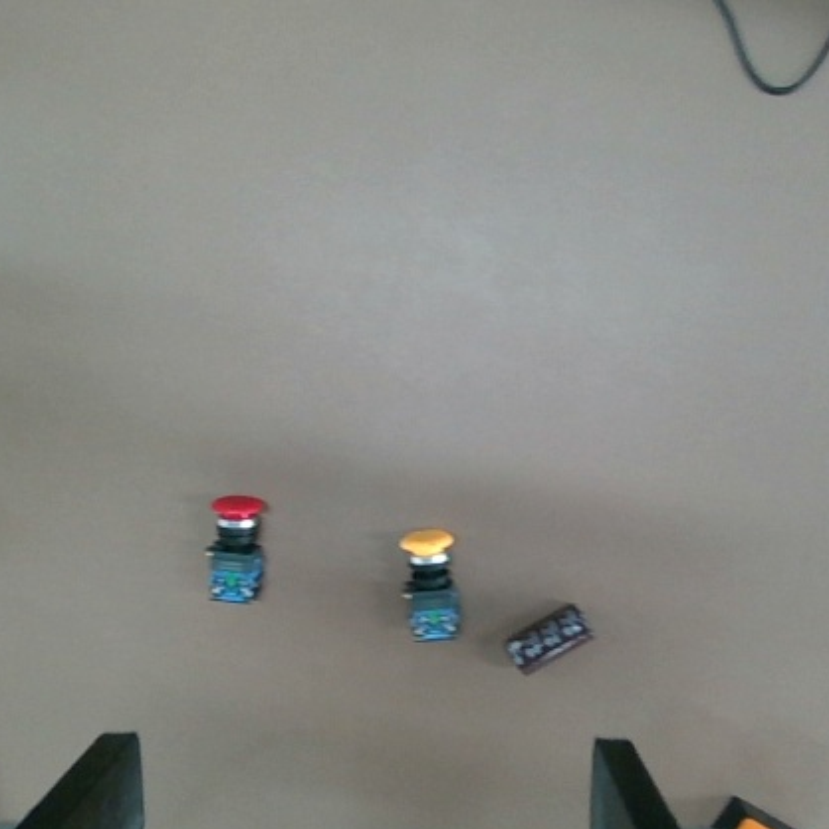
How far left or right of the fingertips is the button seen at x=238, y=552? No need to be exact.

left by 5 inches

if the hand moves 32 inches straight ahead, does it still fall short of the button seen at x=238, y=552
(yes/no)

no

